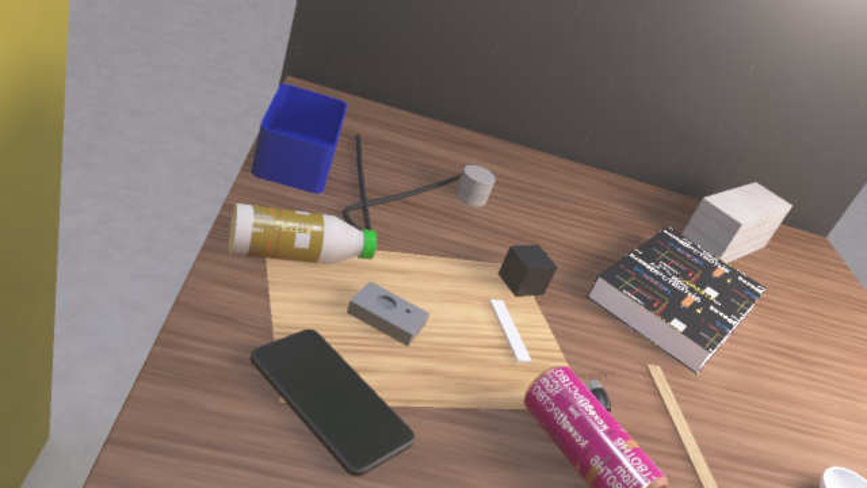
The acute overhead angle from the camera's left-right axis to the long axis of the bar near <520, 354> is 75 deg.
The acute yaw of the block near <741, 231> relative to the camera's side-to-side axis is 41 deg.
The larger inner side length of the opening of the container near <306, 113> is 12.8 cm.
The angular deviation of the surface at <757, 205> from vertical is 90 deg.
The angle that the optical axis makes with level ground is 32 deg.
